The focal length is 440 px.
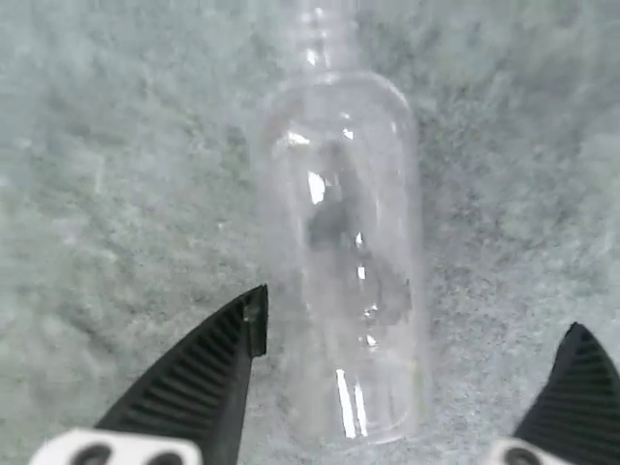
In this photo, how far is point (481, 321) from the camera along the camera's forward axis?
0.156m

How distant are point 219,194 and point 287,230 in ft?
0.079

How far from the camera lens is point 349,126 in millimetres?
131

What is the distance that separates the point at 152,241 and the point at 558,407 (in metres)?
0.117

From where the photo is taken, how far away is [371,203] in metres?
0.139

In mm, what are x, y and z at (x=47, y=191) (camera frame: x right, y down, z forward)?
(-82, -13, 132)

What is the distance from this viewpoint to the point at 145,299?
0.146 meters

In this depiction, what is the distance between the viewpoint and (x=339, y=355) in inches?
5.73

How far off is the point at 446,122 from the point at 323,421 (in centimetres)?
11.6

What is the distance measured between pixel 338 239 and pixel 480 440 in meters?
0.105

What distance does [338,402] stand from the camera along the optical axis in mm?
158

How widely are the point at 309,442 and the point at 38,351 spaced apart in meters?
0.103

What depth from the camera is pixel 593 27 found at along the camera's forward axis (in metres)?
0.125

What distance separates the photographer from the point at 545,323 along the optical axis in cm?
15.8

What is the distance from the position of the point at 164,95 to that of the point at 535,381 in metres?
0.163

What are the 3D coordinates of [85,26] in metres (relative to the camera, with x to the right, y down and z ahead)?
(-0.063, -0.056, 0.118)

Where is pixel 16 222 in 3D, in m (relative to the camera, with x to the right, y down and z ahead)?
(-0.093, -0.003, 0.135)

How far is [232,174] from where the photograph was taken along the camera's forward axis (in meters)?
0.133
